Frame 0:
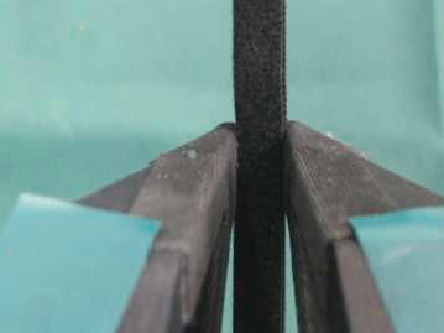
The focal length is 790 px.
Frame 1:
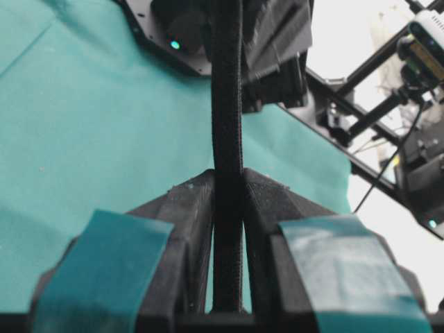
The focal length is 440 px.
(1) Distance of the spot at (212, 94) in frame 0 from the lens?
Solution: It's roughly 33.0 cm from the lens.
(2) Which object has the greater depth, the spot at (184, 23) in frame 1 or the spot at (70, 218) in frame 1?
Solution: Farther: the spot at (184, 23) in frame 1
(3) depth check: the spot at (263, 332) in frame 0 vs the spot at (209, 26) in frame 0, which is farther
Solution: My answer is the spot at (209, 26) in frame 0.
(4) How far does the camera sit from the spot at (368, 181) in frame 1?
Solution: Roughly 72.1 cm.
